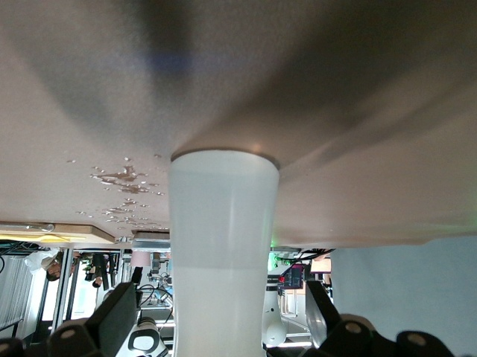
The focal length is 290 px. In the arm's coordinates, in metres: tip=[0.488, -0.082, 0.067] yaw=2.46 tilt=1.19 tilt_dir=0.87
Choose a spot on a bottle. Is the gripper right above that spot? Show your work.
Bottle: pixel (223, 245)
Where the gripper would land: (226, 163)
Gap right in the image ≈ 0.001 m
Gap up in the image ≈ 0.018 m (measured parallel to the ground, though from here the point appears below the landing spot)
Image right, in the arm's axes = (cos(yaw), sin(yaw)) = (cos(2.46), sin(2.46)) = (-0.777, 0.630)
Image up, in the arm's axes = (-sin(yaw), cos(yaw)) = (-0.630, -0.777)
Move = gap right × image right + gap up × image up = 0.001 × (-0.777, 0.630) + 0.018 × (-0.630, -0.777) = (-0.012, -0.013) m
Goal = tip + move = (0.488, -0.082) + (-0.012, -0.013) = (0.476, -0.095) m
Length of the move = √((-0.012)² + (-0.013)²) = 0.018 m
Lined up (within 0.02 m)? 0.018 < 0.02, so yes
